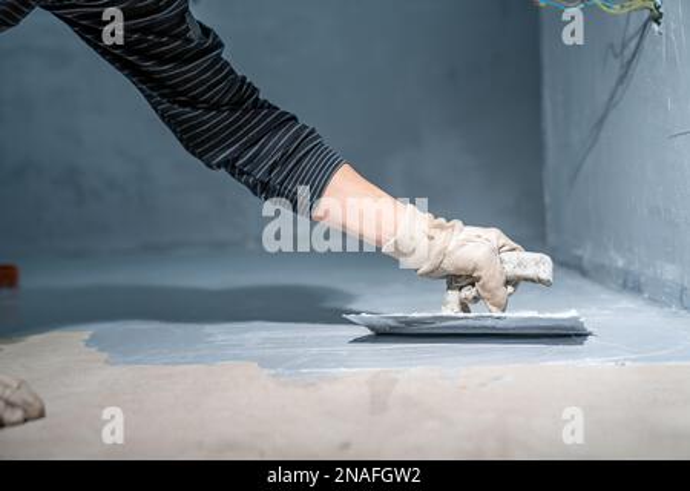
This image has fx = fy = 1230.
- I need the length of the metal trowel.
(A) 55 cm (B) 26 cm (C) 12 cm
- B
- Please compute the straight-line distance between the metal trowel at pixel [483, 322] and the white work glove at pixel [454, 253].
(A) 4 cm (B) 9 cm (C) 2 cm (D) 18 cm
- B
